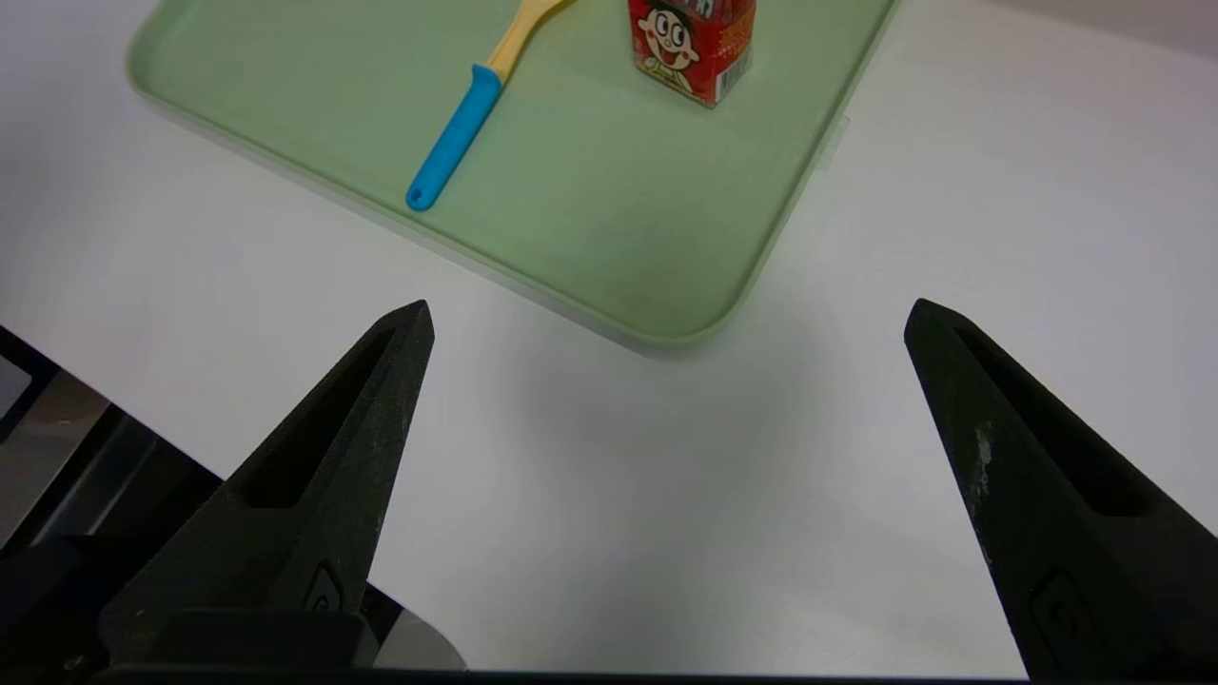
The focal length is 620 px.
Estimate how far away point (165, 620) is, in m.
0.06
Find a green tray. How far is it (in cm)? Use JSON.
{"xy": [619, 196], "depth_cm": 28.7}
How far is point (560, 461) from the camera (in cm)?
26.0
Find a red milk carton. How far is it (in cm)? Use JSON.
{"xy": [691, 31], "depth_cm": 25.4}
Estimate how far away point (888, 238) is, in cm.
26.5
